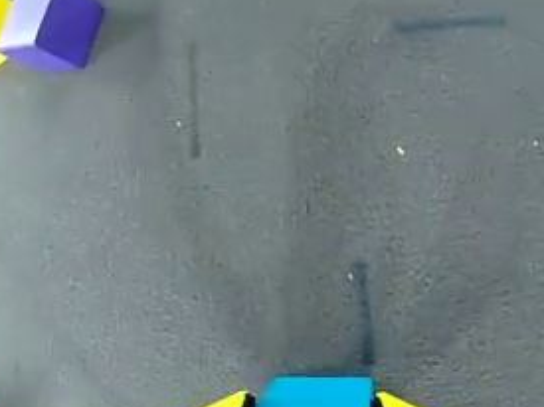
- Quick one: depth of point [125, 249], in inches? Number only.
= 5.6
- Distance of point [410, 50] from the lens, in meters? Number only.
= 0.118
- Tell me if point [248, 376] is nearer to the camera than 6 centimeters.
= nope
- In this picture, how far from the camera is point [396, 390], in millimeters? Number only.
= 111
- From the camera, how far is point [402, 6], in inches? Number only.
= 4.7
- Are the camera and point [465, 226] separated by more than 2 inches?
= yep
